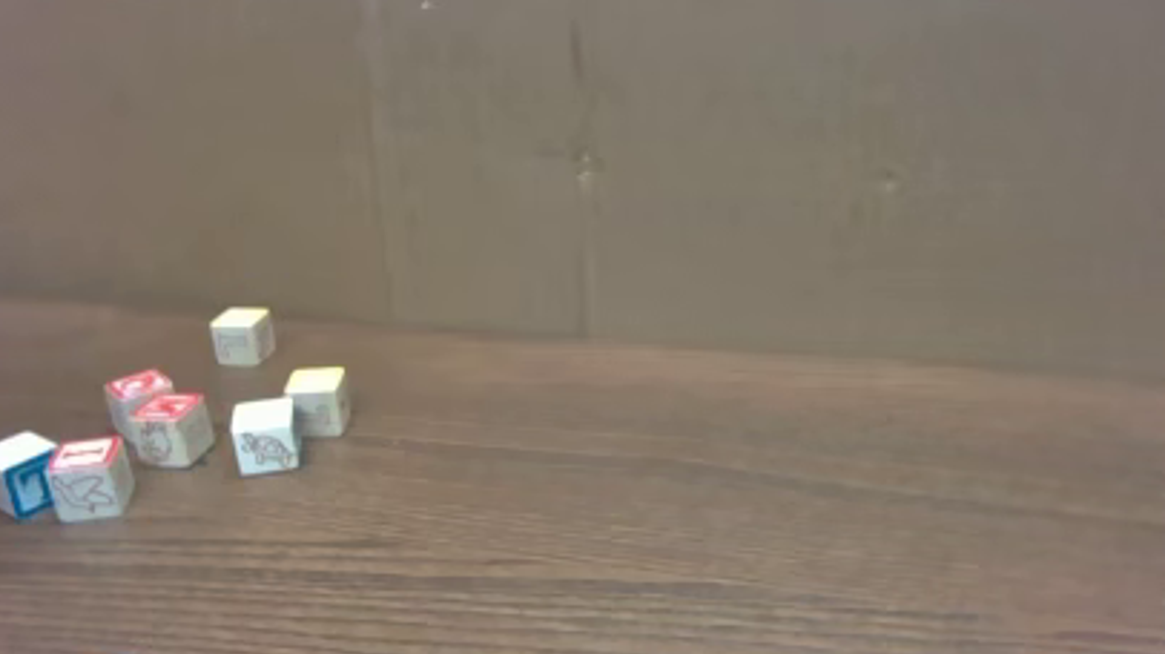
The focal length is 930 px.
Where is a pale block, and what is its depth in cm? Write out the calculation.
Pixel: (10, 463)
Endpoints: (9, 514), (17, 434)
Size in pixels = √((17 − 9)² + (514 − 434)²) = 80 px
True size ≈ 4.1 cm
Distance = focal length × true size / size in pixels = 930 × 4.1 / 80 = 47.7 cm
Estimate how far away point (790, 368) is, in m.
0.600
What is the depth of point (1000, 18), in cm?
51.1
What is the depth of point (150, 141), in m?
0.686
